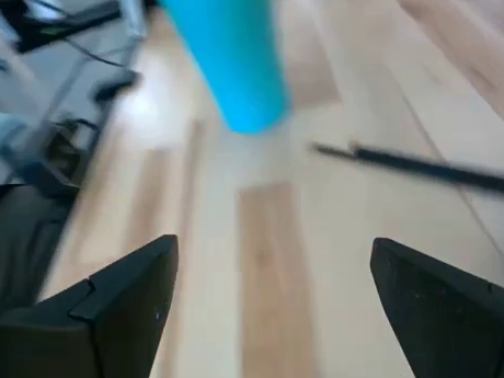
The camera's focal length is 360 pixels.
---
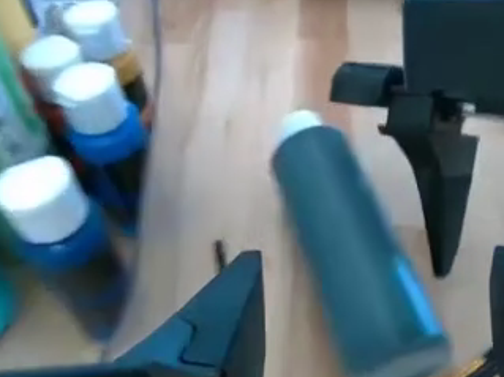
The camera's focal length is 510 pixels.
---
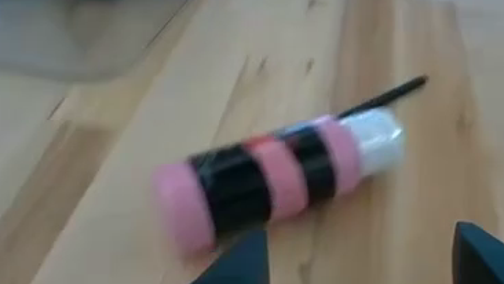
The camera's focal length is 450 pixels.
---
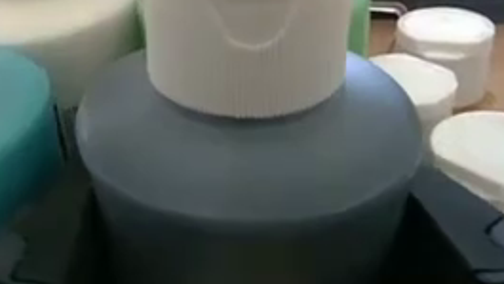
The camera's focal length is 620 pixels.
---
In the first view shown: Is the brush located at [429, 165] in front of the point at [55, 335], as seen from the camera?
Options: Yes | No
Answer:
No
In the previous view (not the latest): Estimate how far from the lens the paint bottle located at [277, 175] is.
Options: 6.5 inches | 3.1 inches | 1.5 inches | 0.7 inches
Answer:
6.5 inches
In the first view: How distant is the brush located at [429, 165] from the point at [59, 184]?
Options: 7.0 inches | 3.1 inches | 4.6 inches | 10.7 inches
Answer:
10.7 inches
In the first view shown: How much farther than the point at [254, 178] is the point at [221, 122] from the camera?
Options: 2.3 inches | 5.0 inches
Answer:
2.3 inches
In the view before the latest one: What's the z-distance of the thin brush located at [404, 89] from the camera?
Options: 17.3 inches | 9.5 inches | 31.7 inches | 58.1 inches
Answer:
9.5 inches
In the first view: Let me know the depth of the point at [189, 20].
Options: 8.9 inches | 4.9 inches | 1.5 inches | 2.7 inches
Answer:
8.9 inches
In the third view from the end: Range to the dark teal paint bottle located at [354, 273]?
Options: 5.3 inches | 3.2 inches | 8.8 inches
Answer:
8.8 inches
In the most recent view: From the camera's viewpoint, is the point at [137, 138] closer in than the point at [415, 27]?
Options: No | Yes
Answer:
Yes
